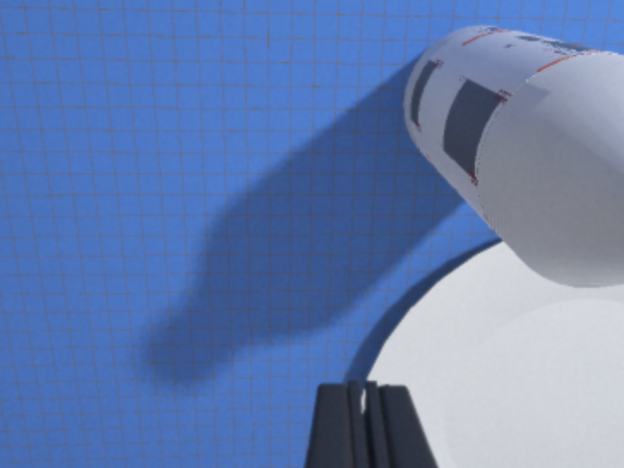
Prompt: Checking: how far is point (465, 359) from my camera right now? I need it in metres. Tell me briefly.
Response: 0.374 m.

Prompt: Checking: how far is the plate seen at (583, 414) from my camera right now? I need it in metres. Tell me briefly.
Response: 0.394 m.

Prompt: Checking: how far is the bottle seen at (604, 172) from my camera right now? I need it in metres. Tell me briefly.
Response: 0.172 m.

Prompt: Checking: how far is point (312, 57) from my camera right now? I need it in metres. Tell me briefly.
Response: 0.319 m.

